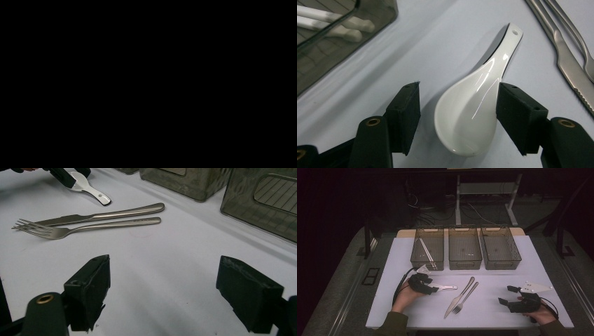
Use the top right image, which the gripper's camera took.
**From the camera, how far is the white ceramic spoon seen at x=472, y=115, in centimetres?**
9.8 cm

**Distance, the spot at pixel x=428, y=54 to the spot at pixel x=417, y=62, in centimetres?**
1.2 cm

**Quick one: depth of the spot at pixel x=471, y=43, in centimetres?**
14.2 cm

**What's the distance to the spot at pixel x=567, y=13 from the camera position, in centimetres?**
17.4 cm

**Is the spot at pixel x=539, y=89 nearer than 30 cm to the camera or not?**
yes

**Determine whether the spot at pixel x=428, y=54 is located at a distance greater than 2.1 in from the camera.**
yes

